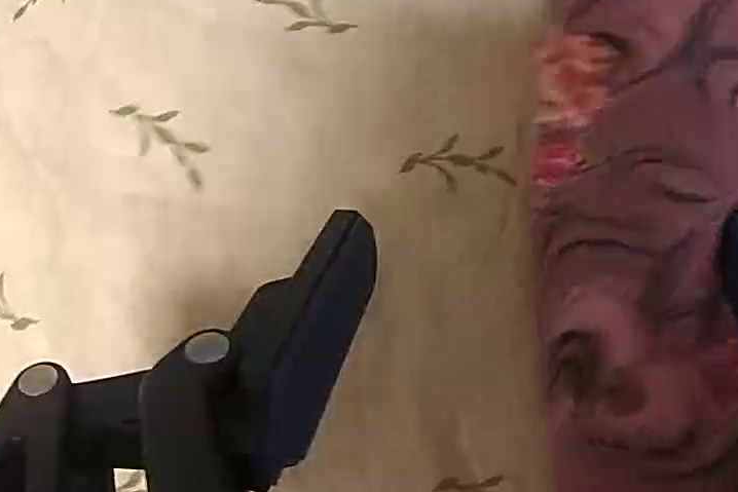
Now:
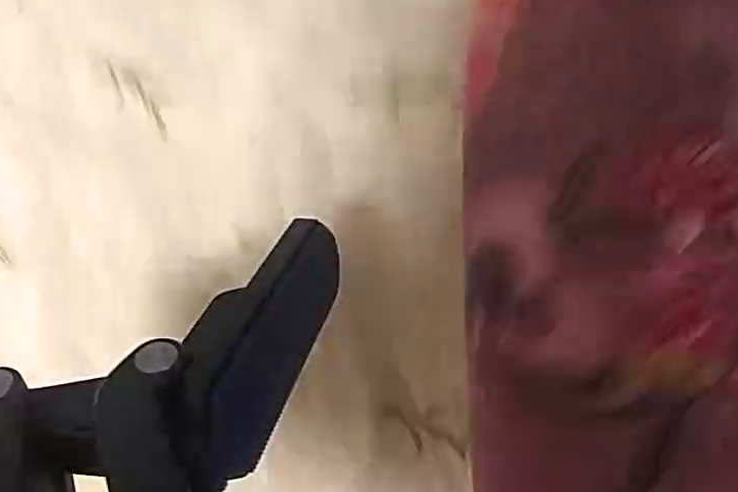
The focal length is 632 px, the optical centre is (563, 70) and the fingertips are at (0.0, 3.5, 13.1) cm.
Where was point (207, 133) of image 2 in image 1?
[227, 184]
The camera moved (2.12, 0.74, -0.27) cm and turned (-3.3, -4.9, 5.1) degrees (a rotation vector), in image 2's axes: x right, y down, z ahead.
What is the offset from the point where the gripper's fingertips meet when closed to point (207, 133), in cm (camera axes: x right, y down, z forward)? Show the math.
Match in image 1: (227, 184)
Lens distortion: too large to triangulate
Depth by eye ≈ 11.6 cm
Right of the camera ≈ -7.4 cm
Down from the camera ≈ 1.3 cm
Offset = (right, down, depth) - fingertips = (-7.4, 1.3, 11.6) - (0.0, 3.5, 13.1) = (-7.4, -2.2, -1.5) cm
Would the fingertips close on that exact spot? no
